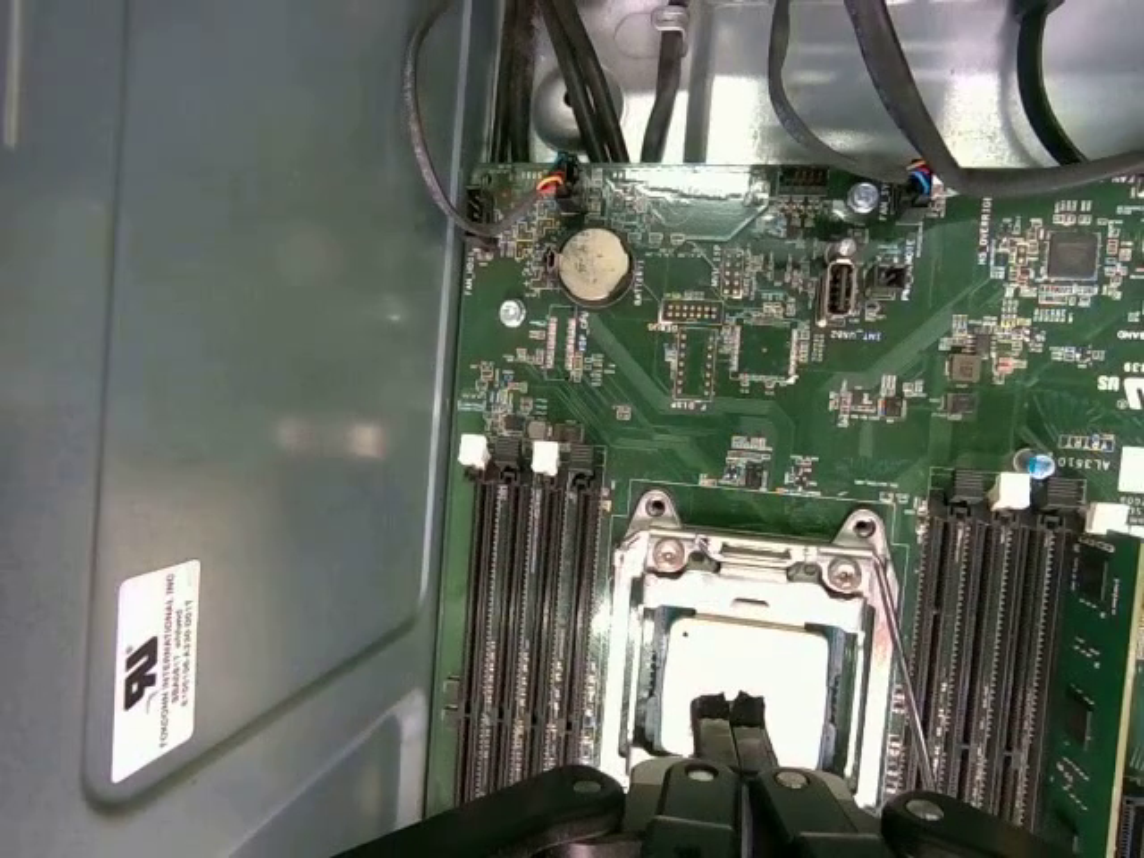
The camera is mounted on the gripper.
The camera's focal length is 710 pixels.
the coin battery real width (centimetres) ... 2
